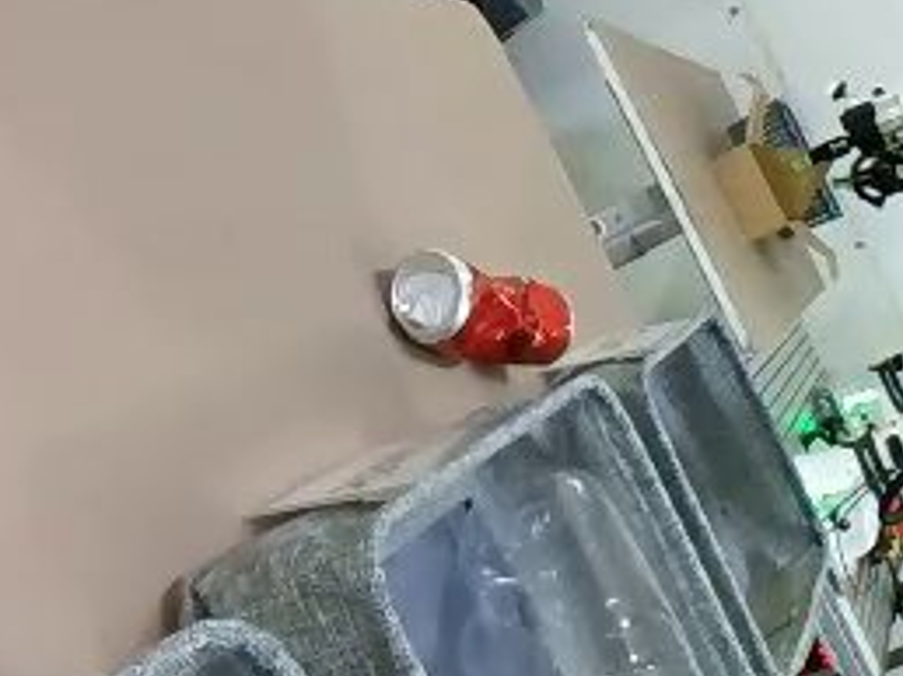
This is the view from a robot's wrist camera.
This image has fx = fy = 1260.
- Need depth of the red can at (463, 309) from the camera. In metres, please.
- 0.662 m
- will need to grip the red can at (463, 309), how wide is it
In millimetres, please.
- 48 mm
